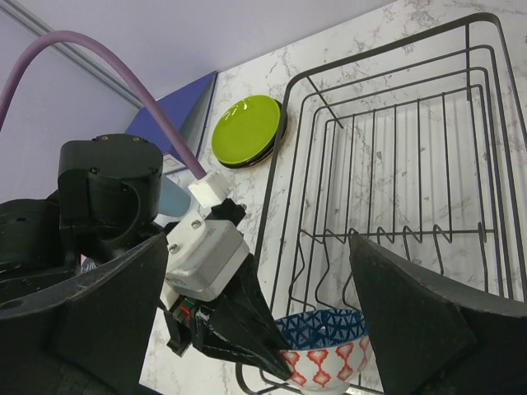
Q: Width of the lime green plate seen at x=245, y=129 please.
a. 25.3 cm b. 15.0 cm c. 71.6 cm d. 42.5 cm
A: b
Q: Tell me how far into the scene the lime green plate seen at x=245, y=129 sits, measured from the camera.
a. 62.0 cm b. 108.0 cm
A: a
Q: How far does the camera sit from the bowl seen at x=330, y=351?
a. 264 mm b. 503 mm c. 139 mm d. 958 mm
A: a
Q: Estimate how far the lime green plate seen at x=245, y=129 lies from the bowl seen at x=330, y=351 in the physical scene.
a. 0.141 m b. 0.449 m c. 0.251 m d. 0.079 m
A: b
